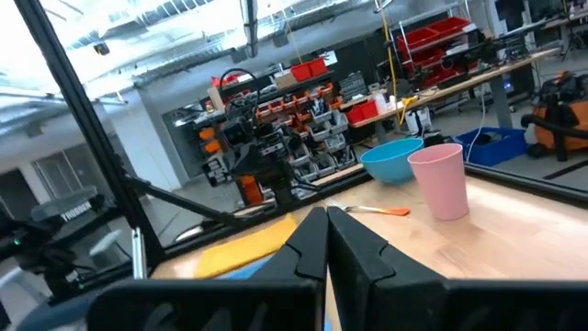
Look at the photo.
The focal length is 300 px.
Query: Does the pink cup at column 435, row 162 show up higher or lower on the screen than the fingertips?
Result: higher
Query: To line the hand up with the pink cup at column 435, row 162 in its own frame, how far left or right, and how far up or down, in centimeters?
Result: right by 19.7 cm and down by 9.1 cm
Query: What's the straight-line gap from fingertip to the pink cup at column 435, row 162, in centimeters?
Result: 38.5 cm
